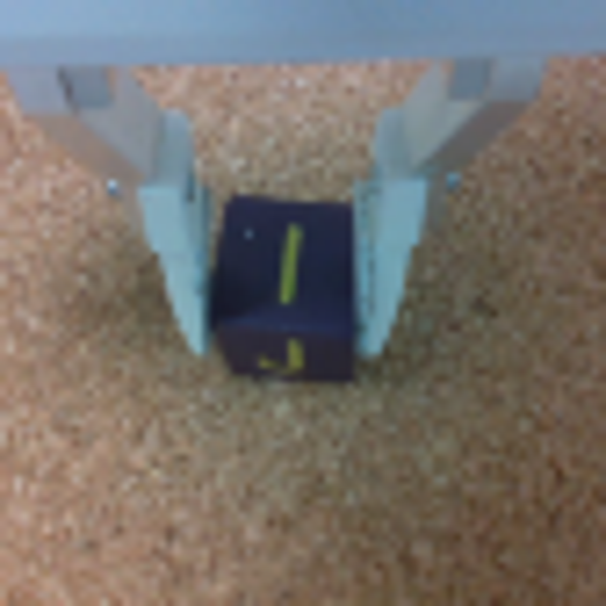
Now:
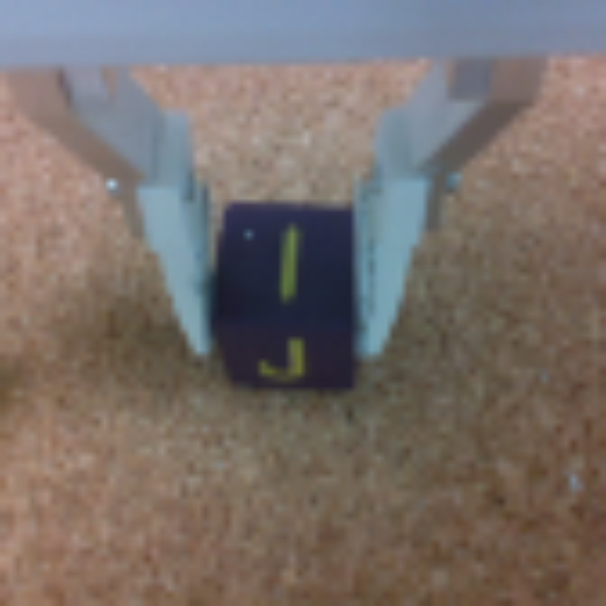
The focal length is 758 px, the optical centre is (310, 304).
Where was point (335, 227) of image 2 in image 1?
moved
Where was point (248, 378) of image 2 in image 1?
moved
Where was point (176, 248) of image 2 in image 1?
moved
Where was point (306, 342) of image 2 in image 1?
moved
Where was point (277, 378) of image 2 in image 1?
moved
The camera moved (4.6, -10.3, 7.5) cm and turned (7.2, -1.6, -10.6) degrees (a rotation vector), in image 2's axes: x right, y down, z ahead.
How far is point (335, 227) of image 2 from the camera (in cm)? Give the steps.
Same point in image 1: it moved, so can't triangulate
Estimated depth ≈ 18.5 cm
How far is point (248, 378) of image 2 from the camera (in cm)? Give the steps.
Same point in image 1: it moved, so can't triangulate
Estimated depth ≈ 19.4 cm
